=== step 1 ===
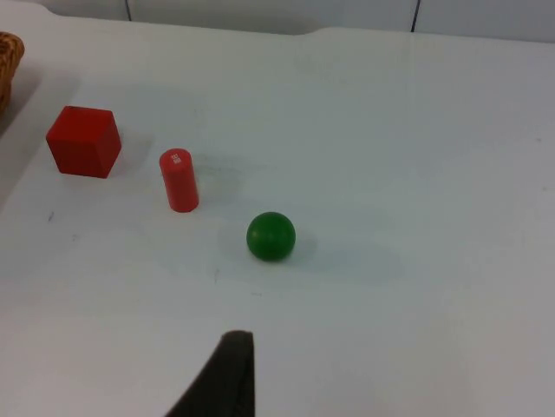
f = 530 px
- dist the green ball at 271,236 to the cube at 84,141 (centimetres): 20.5
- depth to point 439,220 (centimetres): 50.6
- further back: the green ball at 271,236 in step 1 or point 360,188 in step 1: point 360,188 in step 1
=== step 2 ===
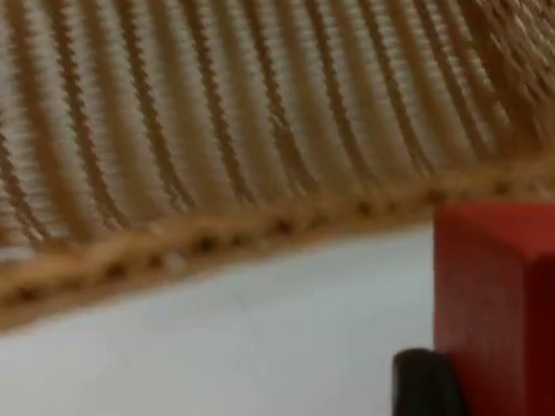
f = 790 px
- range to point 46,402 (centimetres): 45.1
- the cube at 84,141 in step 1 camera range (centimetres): 50.4
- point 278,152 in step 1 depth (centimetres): 56.8
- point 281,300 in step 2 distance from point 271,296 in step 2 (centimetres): 0.7
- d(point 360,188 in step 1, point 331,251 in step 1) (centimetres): 8.7
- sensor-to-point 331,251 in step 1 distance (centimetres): 48.2
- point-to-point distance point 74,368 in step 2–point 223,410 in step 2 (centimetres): 8.8
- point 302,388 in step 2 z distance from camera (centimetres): 47.9
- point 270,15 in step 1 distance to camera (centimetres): 73.0
